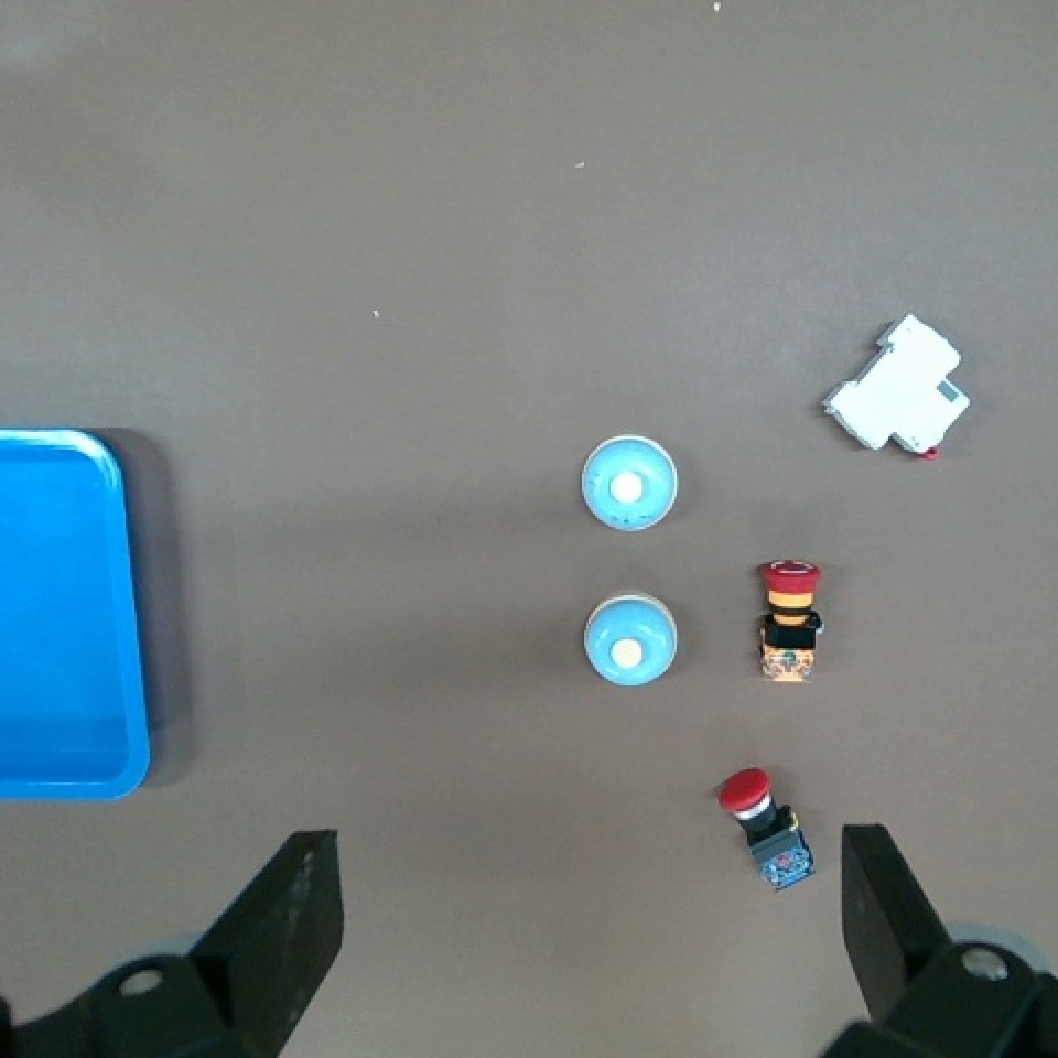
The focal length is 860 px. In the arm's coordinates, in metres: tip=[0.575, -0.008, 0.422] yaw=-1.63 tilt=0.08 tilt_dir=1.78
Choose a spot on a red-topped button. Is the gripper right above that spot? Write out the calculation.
Red-topped button: at (746, 787)
Spot straight below the gripper: (671, 534)
Gap right in the image ≈ 0.051 m
Gap up in the image ≈ -0.174 m
Image right, in the arm's axes = (cos(yaw), sin(yaw)) = (cos(-1.63), sin(-1.63)) = (-0.059, -0.998)
Image up, in the arm's axes = (-sin(yaw), cos(yaw)) = (0.998, -0.059)
Move = gap right · image right + gap up · image up = 0.051 · (-0.059, -0.998) + (-0.174) · (0.998, -0.059) = (-0.177, -0.041) m
Goal = tip + move = (0.575, -0.008) + (-0.177, -0.041) = (0.398, -0.049) m
Length of the move = √((-0.177)² + (-0.041)²) = 0.182 m
Lined up (within 0.02 m)? 0.182 ≥ 0.02, so no
